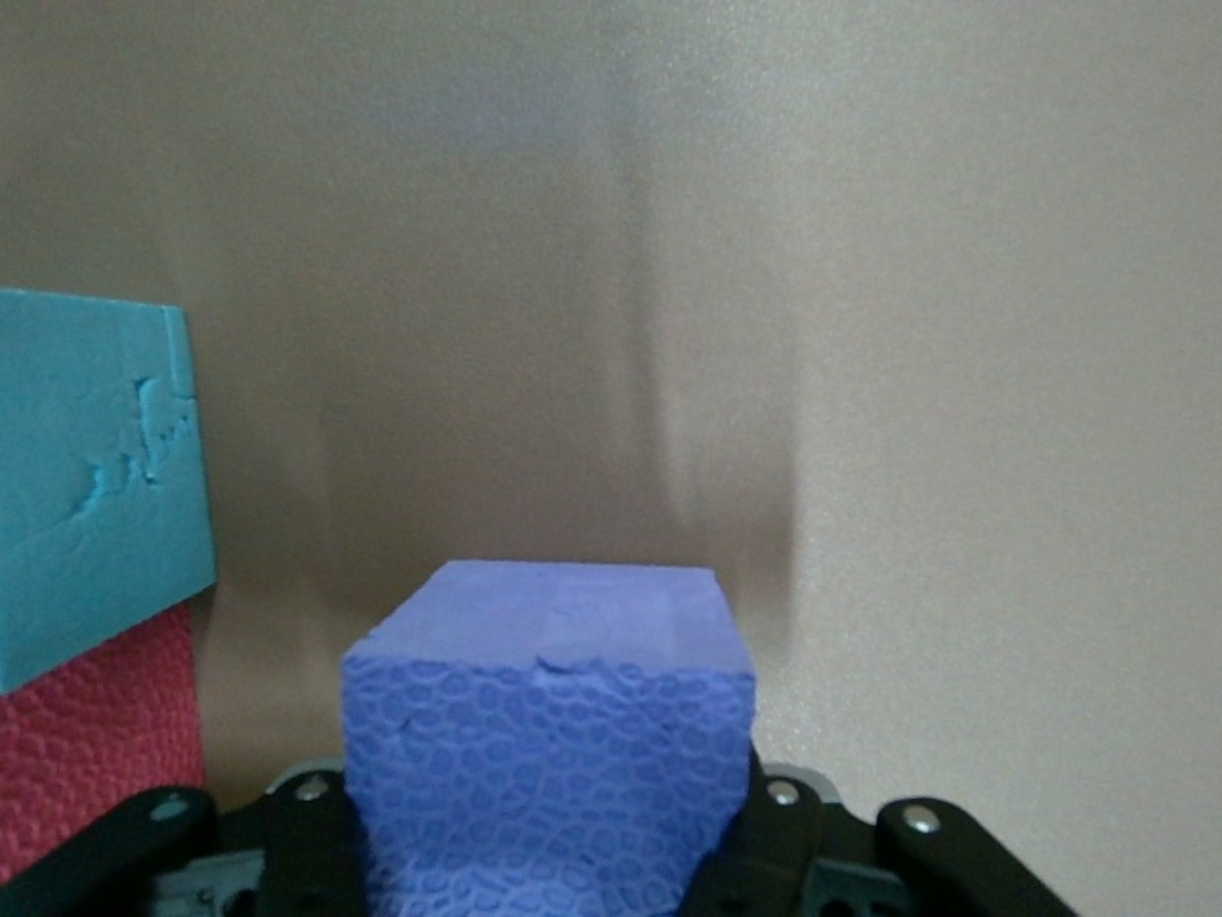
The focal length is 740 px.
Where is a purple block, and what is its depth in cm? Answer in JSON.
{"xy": [548, 715], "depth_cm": 10.3}
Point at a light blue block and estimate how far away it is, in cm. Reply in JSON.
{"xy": [104, 497], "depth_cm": 13.0}
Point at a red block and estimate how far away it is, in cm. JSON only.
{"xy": [100, 730], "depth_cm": 13.9}
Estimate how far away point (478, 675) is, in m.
0.103
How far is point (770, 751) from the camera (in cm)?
16.9
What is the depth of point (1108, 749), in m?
0.167
